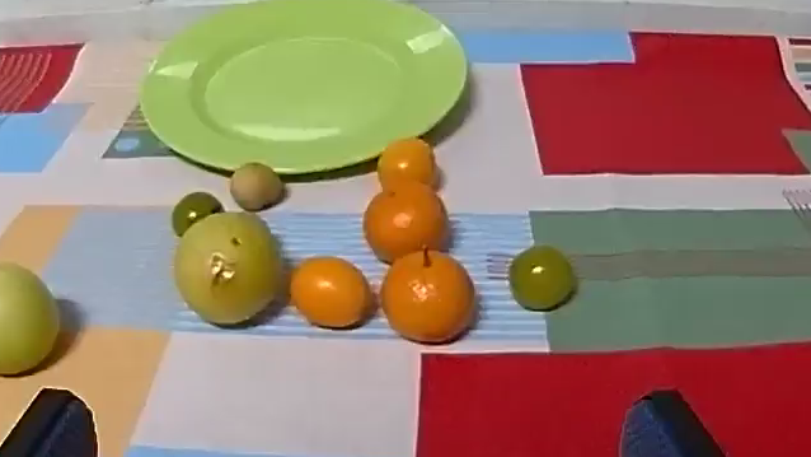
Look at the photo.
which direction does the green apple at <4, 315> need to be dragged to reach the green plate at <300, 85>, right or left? Right.
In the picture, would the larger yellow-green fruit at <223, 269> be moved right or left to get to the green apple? Left.
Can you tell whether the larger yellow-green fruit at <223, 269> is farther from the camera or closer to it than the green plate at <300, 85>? Closer.
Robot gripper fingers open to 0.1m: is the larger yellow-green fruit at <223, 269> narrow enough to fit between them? Yep.
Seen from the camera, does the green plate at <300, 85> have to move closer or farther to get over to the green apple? Closer.
